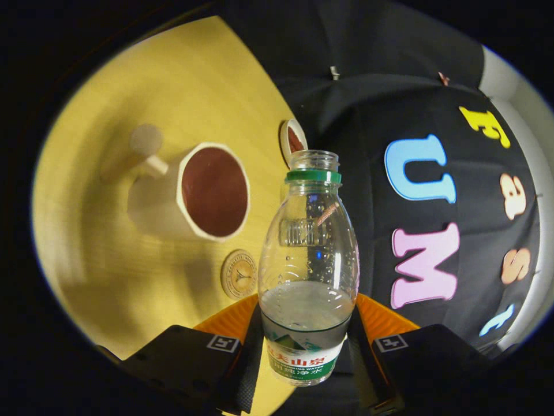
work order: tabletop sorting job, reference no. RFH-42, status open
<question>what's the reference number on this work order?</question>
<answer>the reference number is RFH-42.</answer>
<question>How much farther than the round wooden coaster seen at (239, 274) is the surface at (380, 203) from the camera, in mm? A rough figure will do. Don't use digits.</question>
<answer>three hundred twelve millimetres</answer>
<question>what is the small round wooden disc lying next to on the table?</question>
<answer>it's lying next to the white mug with the reddish-brown inside.</answer>
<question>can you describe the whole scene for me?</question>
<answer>a gripper is holding a clear plastic bottle in front of a yellowish wooden table. on the table there's a white mug with a reddish-brown inside and a small round wooden disc. to the right, colourful letters sit on a black cloth.</answer>
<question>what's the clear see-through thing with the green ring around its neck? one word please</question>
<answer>bottle</answer>
